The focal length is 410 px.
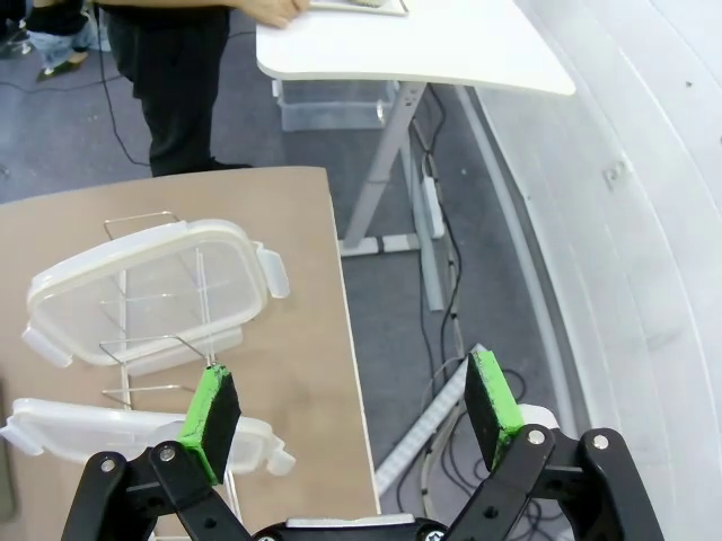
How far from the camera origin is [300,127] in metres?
1.599

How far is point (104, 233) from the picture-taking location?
1.340 ft

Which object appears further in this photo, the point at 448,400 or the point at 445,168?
the point at 445,168

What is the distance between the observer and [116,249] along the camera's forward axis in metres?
0.243

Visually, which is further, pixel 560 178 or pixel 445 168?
pixel 445 168

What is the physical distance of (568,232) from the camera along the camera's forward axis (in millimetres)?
1253

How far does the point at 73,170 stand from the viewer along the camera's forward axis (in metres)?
1.386

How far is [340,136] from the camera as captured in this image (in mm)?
1602

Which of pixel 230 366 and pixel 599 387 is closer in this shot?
pixel 230 366

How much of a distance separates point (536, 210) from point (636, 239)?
485 millimetres

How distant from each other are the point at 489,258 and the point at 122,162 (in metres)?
1.511

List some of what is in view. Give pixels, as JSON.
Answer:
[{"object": "clear lids", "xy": [147, 289]}]

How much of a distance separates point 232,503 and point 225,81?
1.793 meters

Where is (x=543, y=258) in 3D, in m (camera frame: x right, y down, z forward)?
(0.654, -0.065, 1.418)

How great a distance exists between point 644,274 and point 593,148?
40.6cm

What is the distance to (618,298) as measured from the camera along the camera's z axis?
1.056m

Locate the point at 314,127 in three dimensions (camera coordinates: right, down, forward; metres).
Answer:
(-0.214, -0.614, 1.614)

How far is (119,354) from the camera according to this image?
0.341 meters
